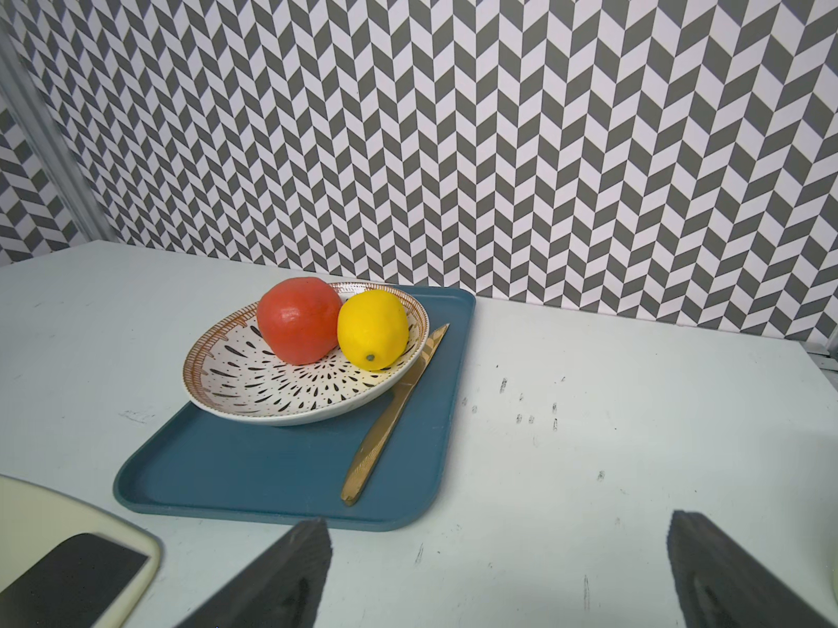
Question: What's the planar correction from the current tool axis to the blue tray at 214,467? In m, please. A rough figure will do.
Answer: 0.18 m to the left; 0.12 m down

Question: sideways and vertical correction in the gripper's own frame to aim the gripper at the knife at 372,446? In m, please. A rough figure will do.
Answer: 0.07 m to the left; 0.11 m down

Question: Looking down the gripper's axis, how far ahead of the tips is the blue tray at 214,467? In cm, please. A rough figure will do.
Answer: 12 cm

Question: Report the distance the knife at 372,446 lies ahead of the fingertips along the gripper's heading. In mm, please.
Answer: 132 mm

